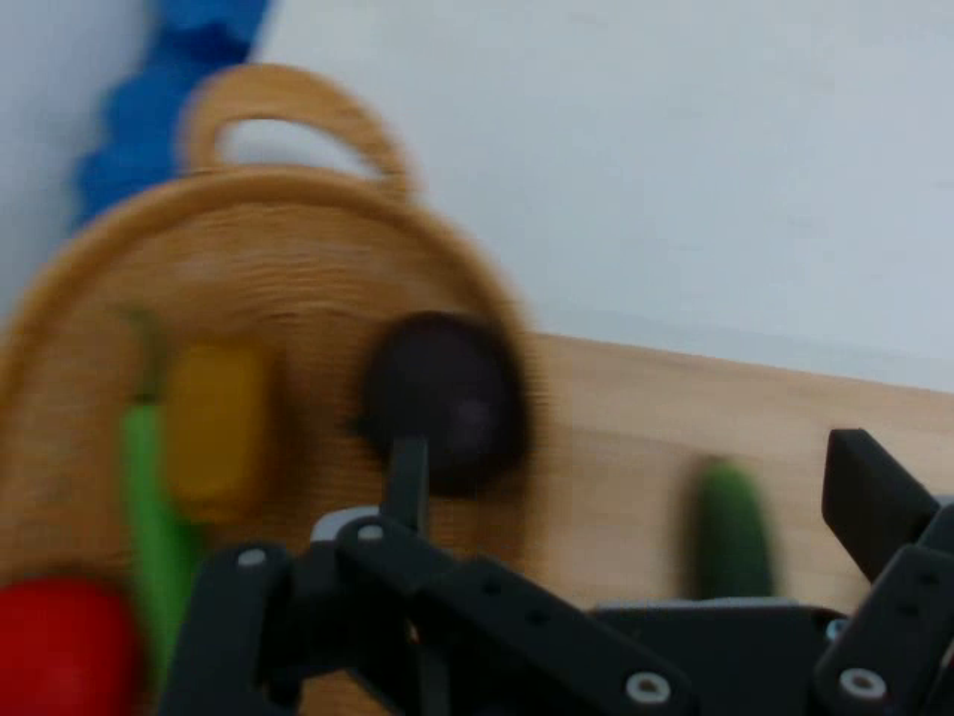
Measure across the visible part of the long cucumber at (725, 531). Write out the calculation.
Actual size ≈ 3.0 cm
Edge pixels: (696, 531), (768, 531)
Apparent size = 768 - 696 = 72 px
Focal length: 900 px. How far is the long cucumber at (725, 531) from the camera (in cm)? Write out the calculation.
Depth = focal length * actual size / apparent size = 900 * 3.0 / 72 = 37.5 cm
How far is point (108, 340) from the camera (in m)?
0.452
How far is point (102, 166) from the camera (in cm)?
60.5
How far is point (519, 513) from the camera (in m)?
0.415
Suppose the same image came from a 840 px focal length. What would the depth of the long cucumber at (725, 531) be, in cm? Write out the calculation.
Depth = focal length * actual size / apparent size = 840 * 3.0 / 72 = 35.0 cm
